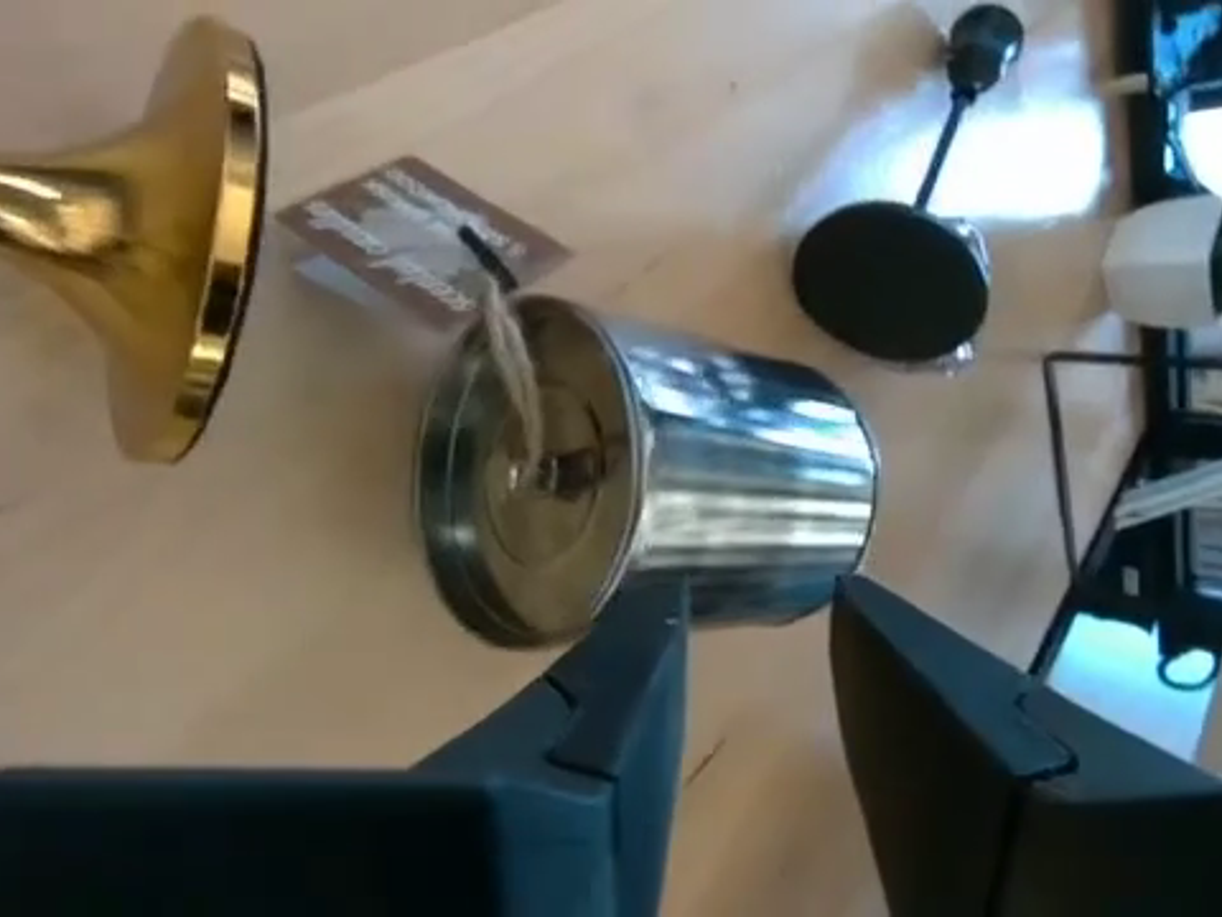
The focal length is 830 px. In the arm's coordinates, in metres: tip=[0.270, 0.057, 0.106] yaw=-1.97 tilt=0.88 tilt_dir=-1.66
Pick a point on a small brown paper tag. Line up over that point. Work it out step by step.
Small brown paper tag: at (400, 227)
Going straight down, the gripper lands at: (330, 513)
Offset right in the picture ~ 0.019 m
Offset up in the picture ~ 0.066 m
Picture right, in the arm's axes = (cos(yaw), sin(yaw)) = (cos(-1.97), sin(-1.97)) = (-0.389, -0.921)
Picture up, in the arm's axes = (-sin(yaw), cos(yaw)) = (0.921, -0.389)
Move = offset right * picture right + offset up * picture up = 0.019 * (-0.389, -0.921) + 0.066 * (0.921, -0.389) = (0.053, -0.043) m
Goal = tip + move = (0.270, 0.057) + (0.053, -0.043) = (0.323, 0.014) m
Distance to move = sqrt(0.053**2 + (-0.043)**2) = 0.068 m
Already lined up (within 0.02 m)? 0.068 >= 0.02, so no
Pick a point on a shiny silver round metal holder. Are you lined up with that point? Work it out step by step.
Shiny silver round metal holder: at (632, 477)
Going straight down, the gripper lands at: (330, 513)
Offset right in the picture ~ 0.022 m
Offset up in the picture ~ 0.012 m
Picture right, in the arm's axes = (cos(yaw), sin(yaw)) = (cos(-1.97), sin(-1.97)) = (-0.389, -0.921)
Picture up, in the arm's axes = (-sin(yaw), cos(yaw)) = (0.921, -0.389)
Move = offset right * picture right + offset up * picture up = 0.022 * (-0.389, -0.921) + 0.012 * (0.921, -0.389) = (0.002, -0.025) m
Goal = tip + move = (0.270, 0.057) + (0.002, -0.025) = (0.272, 0.032) m
Distance to move = sqrt(0.002**2 + (-0.025)**2) = 0.025 m
Lined up (within 0.02 m)? 0.025 >= 0.02, so no
